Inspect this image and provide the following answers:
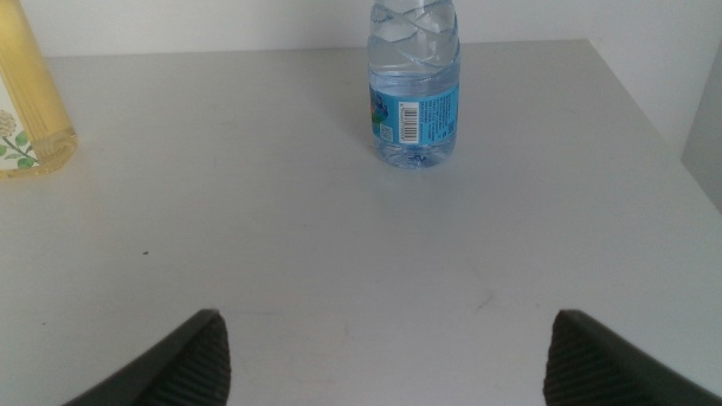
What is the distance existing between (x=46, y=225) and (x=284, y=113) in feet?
0.720

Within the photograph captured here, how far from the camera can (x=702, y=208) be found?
14.10 inches

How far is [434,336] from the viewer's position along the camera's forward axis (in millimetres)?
281

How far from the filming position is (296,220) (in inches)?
14.47

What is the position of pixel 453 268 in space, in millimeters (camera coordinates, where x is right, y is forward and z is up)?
(56, 323, -39)

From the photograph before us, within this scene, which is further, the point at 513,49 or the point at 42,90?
the point at 513,49

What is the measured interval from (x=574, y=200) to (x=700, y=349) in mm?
130

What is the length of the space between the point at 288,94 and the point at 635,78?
0.409 m

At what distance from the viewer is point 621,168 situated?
40.2cm

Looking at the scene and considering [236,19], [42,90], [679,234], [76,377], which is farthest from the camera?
[236,19]

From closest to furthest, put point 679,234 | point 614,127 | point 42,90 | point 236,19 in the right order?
point 679,234
point 42,90
point 614,127
point 236,19

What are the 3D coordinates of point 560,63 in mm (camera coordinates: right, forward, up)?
(209, 566, 146)

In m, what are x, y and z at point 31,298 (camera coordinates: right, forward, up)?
(-0.196, 0.316, -0.057)

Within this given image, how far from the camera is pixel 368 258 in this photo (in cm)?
33.3

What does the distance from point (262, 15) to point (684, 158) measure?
21.91 inches

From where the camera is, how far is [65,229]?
1.216 ft

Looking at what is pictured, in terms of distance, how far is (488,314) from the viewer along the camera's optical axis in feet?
0.957

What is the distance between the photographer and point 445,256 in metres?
0.331

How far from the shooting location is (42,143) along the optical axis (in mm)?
420

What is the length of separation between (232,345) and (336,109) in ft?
0.914

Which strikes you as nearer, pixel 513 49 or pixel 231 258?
pixel 231 258

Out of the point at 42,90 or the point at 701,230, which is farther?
the point at 42,90

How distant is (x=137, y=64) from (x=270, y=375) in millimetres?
476
